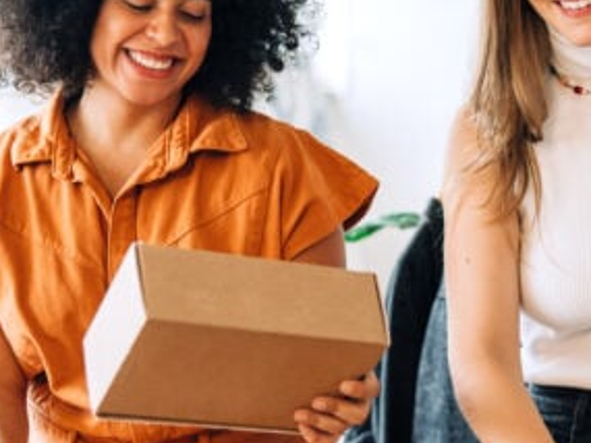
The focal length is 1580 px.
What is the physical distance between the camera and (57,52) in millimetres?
2113

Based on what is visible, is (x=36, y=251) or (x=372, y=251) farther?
(x=372, y=251)

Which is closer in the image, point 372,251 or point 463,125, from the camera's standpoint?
point 463,125

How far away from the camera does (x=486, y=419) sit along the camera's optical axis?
176 cm

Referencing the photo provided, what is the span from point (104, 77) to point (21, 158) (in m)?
0.15

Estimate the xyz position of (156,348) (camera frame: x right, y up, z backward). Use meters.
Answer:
(-0.13, -0.12, -1.50)

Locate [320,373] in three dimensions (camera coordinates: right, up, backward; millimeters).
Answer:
(25, -155, -1606)

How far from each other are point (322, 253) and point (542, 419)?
0.34 metres

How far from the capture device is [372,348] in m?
1.56

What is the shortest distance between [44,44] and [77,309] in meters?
0.42

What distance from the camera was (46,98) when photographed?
2.25 meters

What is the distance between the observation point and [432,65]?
18.0ft

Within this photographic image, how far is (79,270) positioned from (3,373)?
0.56 ft

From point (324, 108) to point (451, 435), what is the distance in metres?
3.39

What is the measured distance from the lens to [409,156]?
5.59m

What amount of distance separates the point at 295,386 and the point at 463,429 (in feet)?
2.45

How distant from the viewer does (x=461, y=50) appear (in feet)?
17.8

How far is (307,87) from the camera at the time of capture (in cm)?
552

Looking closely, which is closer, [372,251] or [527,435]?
[527,435]

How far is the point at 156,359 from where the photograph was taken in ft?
4.98

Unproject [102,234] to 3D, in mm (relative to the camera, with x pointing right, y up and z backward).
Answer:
(-233, -16, -1922)
